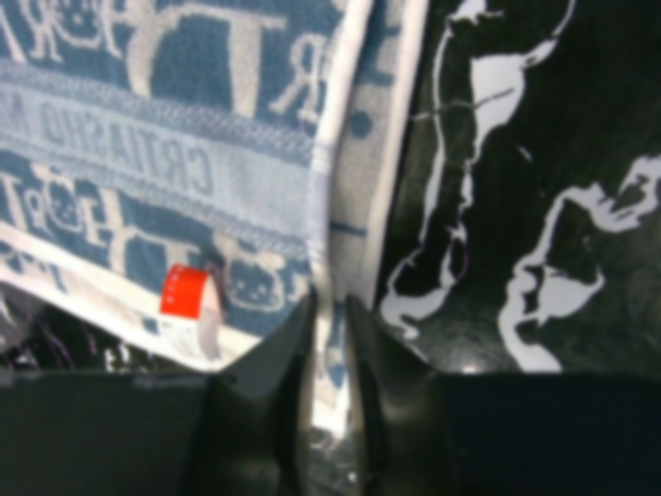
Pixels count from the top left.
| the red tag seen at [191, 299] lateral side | left |
